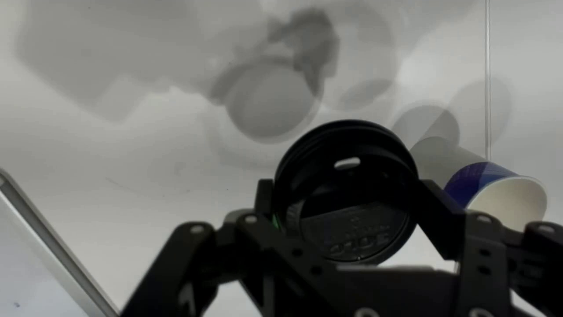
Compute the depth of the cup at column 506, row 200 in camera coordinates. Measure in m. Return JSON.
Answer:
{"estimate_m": 0.218}
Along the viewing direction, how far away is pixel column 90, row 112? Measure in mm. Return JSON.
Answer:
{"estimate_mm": 235}
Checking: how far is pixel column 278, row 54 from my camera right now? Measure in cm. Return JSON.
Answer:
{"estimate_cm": 24.4}
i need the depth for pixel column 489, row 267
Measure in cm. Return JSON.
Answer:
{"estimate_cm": 8.8}
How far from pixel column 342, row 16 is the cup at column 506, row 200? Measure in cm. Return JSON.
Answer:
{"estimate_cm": 17.3}
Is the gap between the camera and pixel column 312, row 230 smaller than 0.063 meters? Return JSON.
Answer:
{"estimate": false}
